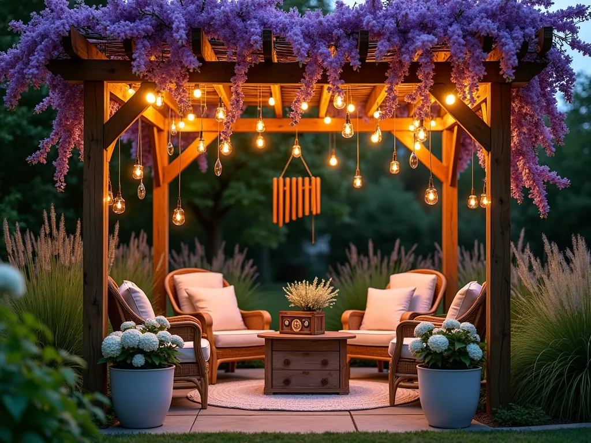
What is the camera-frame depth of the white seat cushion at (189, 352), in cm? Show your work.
Edge pixels: (178, 350), (210, 350)
Real size across the line of sight ≈ 25.5 cm
Size in pixels = 210 - 178 = 32 px
Focal length ≈ 720 px
Depth = focal length × real size / size in pixels = 720 × 25.5 / 32 = 573.8 cm
